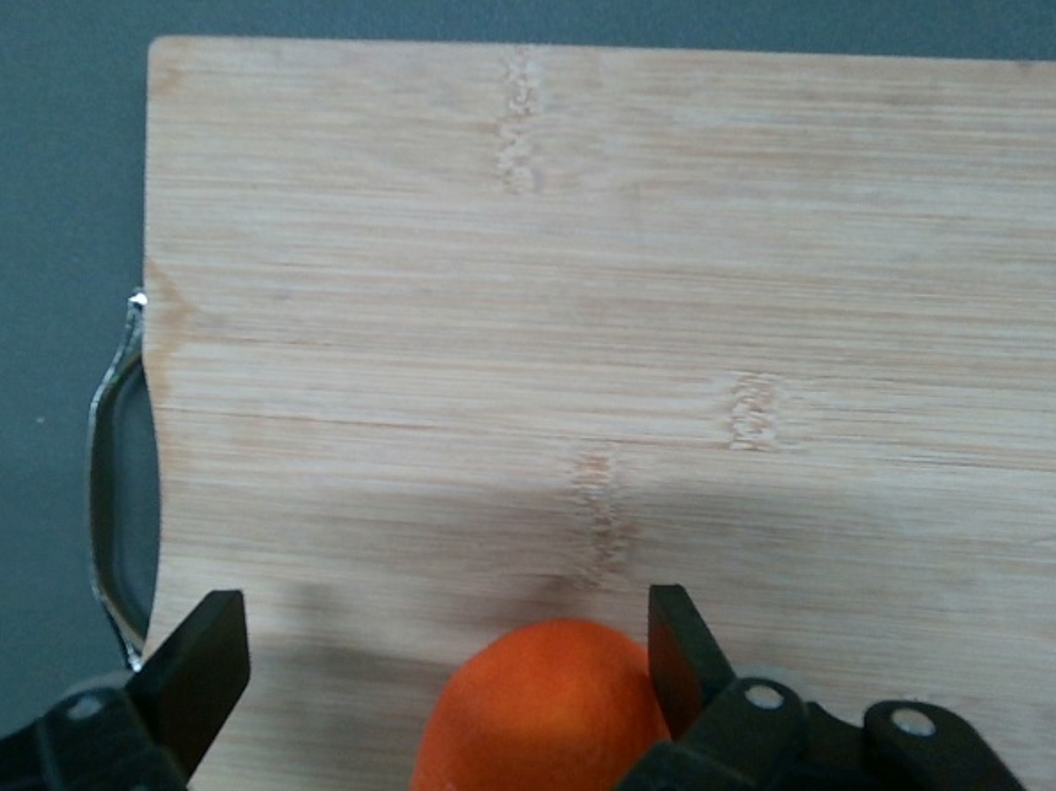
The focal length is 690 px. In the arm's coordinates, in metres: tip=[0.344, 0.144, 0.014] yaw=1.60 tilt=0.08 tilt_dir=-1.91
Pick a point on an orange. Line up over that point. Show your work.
Orange: pixel (542, 712)
Where the gripper would land: (455, 618)
Error right in the image: about 0.022 m
Error up in the image: about -0.004 m
Image right, in the arm's axes = (cos(yaw), sin(yaw)) = (cos(1.60), sin(1.60)) = (-0.029, 1.000)
Image up, in the arm's axes = (-sin(yaw), cos(yaw)) = (-1.000, -0.029)
Move = error right * image right + error up * image up = 0.022 * (-0.029, 1.000) + (-0.004) * (-1.000, -0.029) = (0.003, 0.022) m
Target = tip + move = (0.344, 0.144) + (0.003, 0.022) = (0.347, 0.166) m
Distance to move = sqrt(0.003^2 + 0.022^2) = 0.022 m
Lined up to begin with (within 0.02 m)? 0.022 >= 0.02, so no
